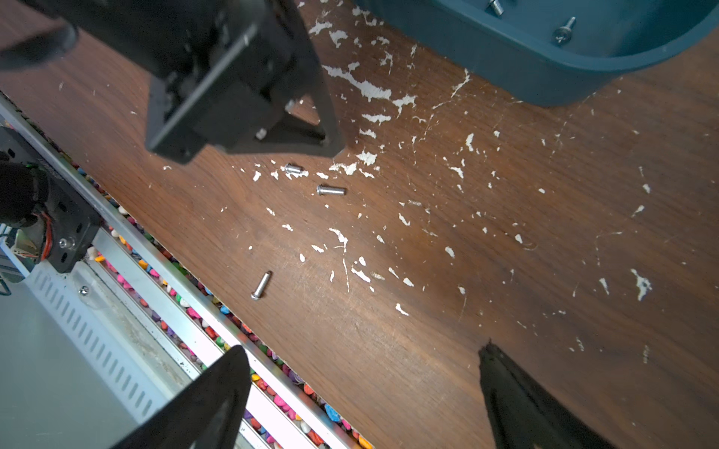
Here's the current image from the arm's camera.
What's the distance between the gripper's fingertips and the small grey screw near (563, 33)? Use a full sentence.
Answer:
From the fingertips, the distance to the small grey screw near (563, 33) comes to 23.8 cm.
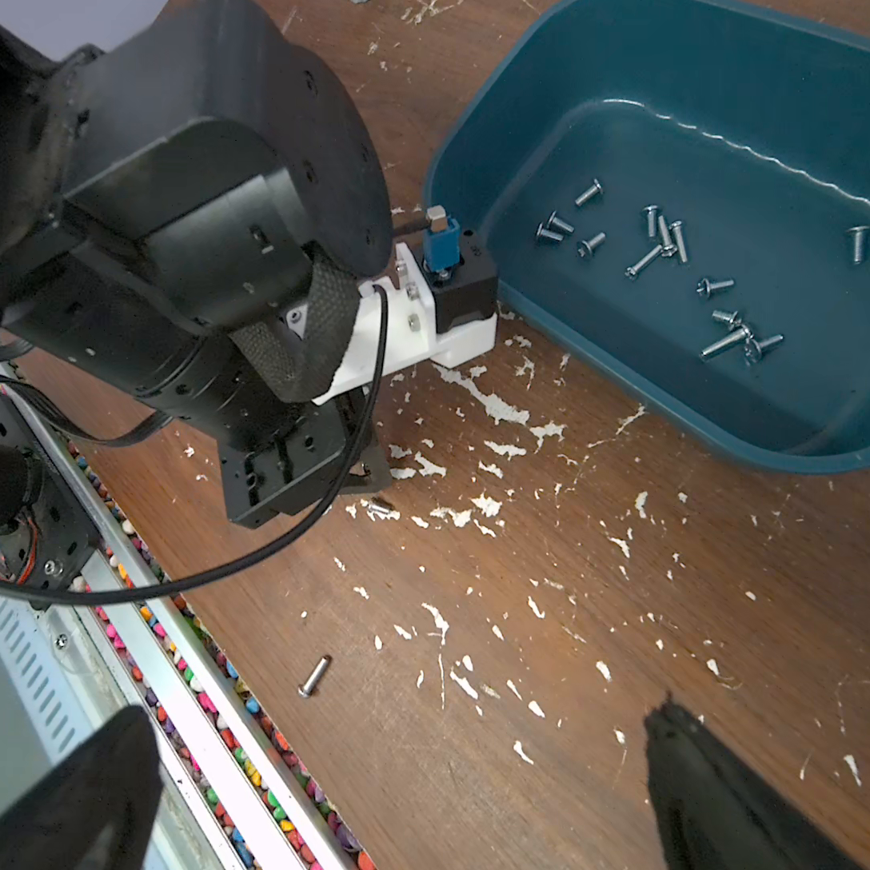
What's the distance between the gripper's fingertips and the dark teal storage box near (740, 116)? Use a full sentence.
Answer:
From the fingertips, the distance to the dark teal storage box near (740, 116) comes to 33.5 cm.
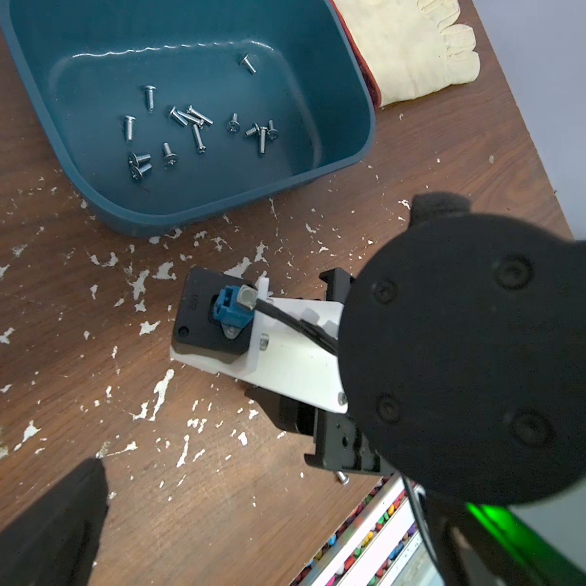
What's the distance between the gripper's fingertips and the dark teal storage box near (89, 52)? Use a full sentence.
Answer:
From the fingertips, the distance to the dark teal storage box near (89, 52) comes to 29.5 cm.
